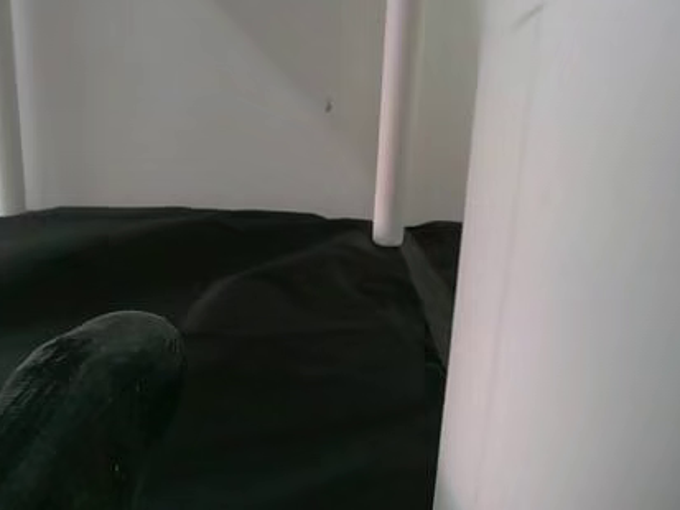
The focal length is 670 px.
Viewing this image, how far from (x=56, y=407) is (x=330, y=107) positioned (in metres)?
0.569

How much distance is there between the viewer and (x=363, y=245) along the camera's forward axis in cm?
51.6

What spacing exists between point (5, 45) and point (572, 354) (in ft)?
2.152

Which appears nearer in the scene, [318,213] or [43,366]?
[43,366]

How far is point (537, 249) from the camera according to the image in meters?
0.063

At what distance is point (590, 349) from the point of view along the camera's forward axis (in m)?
0.061

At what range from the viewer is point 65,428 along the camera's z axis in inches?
2.58

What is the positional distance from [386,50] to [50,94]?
0.312 m

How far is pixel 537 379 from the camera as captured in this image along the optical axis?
6.3 cm

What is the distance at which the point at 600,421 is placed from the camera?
0.061 metres

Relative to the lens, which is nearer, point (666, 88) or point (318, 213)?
point (666, 88)

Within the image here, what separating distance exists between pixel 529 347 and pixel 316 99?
22.56 inches

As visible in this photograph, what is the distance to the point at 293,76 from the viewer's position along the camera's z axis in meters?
0.612

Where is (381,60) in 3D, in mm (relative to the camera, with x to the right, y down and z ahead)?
(36, -177, 608)

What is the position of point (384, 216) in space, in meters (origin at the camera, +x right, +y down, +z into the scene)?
(0.040, -0.036, 0.616)

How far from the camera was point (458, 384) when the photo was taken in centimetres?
7.2

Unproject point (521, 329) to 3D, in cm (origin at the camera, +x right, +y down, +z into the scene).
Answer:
(1.7, 0.7, 6.4)

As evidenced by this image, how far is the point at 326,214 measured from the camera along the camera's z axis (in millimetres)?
626

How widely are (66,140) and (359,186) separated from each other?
0.278 m
